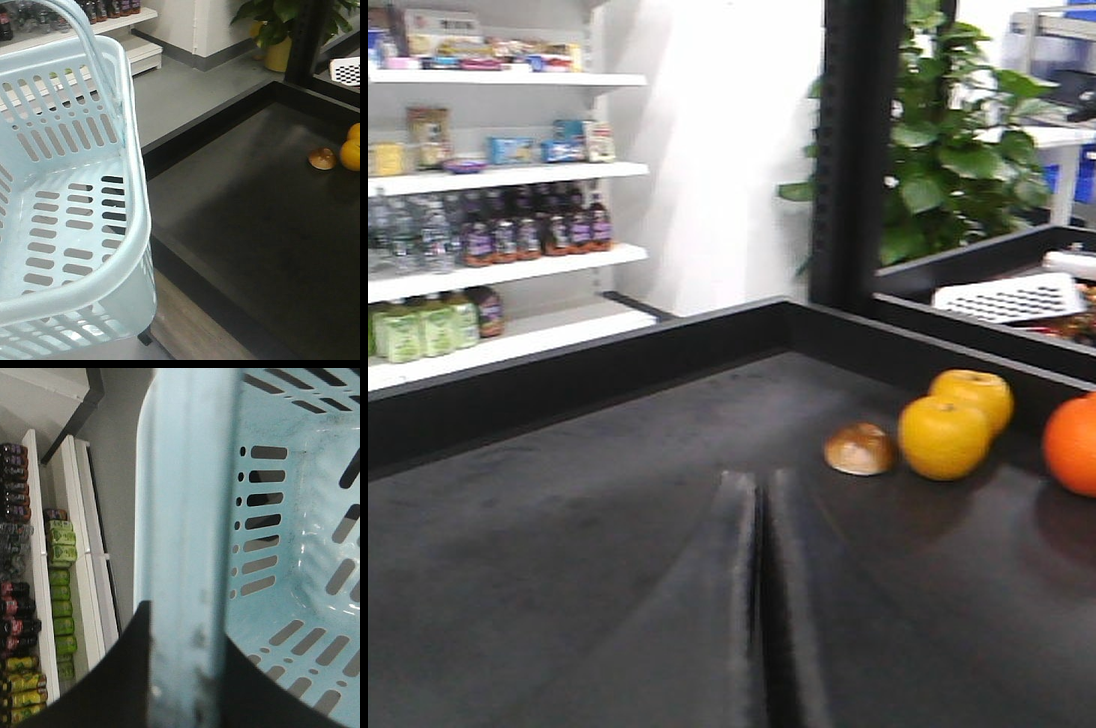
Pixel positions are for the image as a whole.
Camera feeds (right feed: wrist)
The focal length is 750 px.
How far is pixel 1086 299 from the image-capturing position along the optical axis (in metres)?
1.22

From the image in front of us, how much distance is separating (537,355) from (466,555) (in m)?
0.27

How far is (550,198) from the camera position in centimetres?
268.9

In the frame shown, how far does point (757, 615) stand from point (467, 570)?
53.0cm

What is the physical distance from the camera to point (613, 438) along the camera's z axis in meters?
0.79

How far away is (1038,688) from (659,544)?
29.1cm

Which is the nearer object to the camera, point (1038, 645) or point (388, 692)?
point (388, 692)

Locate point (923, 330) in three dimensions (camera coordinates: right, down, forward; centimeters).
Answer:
(26.0, -4.4, 101.4)

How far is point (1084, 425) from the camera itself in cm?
67.1

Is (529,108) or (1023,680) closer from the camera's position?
(1023,680)

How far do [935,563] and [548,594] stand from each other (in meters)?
0.30

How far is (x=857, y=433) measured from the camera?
29.52 inches

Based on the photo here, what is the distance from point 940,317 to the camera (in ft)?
3.25

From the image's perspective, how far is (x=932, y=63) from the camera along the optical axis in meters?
2.39

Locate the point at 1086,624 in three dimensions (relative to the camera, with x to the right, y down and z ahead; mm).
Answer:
(251, 184, 536)

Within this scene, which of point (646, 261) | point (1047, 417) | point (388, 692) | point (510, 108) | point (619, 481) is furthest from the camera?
point (646, 261)

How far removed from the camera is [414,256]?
8.085 ft

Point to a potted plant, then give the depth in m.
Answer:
(943, 152), 2.296 m
